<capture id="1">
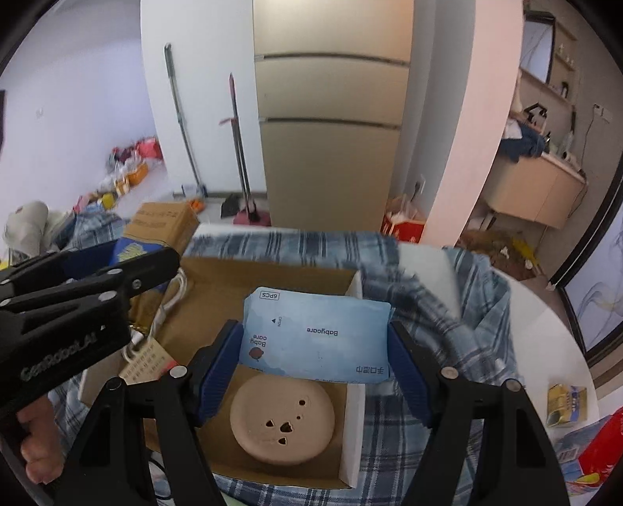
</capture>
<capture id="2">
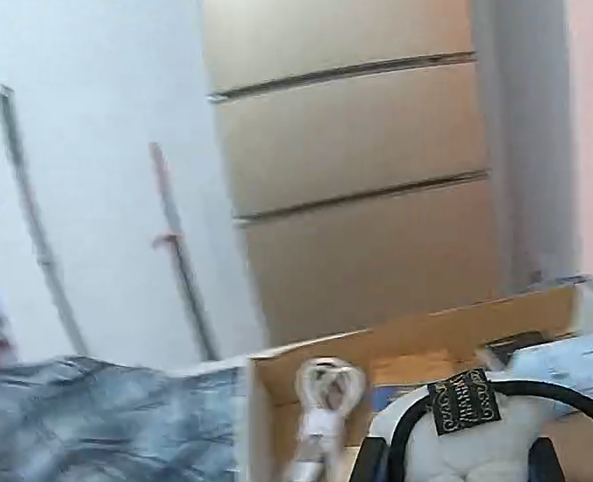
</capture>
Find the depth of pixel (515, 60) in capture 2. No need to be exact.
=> around 1353 mm
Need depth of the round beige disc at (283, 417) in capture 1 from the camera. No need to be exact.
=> around 150 mm
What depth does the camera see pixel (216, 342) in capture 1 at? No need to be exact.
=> around 89 mm
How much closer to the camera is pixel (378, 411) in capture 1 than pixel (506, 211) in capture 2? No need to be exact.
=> 1451 mm
